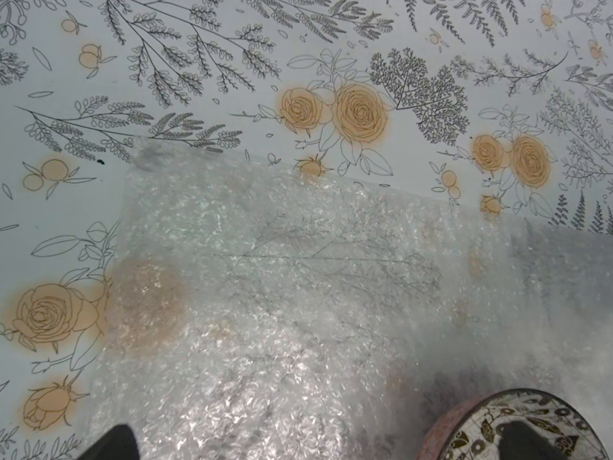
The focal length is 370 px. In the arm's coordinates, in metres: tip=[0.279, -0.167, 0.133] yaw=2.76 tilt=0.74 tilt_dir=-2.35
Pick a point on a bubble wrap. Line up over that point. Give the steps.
Bubble wrap: pixel (317, 308)
Going straight down, the gripper lands at: (242, 370)
Error right in the image ≈ 0.043 m
Error up in the image ≈ 0.030 m
Image right, in the arm's axes = (cos(yaw), sin(yaw)) = (cos(2.76), sin(2.76)) = (-0.928, 0.372)
Image up, in the arm's axes = (-sin(yaw), cos(yaw)) = (-0.372, -0.928)
Move = error right × image right + error up × image up = 0.043 × (-0.928, 0.372) + 0.030 × (-0.372, -0.928) = (-0.051, -0.012) m
New position = tip + move = (0.279, -0.167) + (-0.051, -0.012) = (0.228, -0.179) m
Length of the move = √((-0.051)² + (-0.012)²) = 0.052 m
Lined up before the move (within 0.02 m)? 0.052 ≥ 0.02, so no
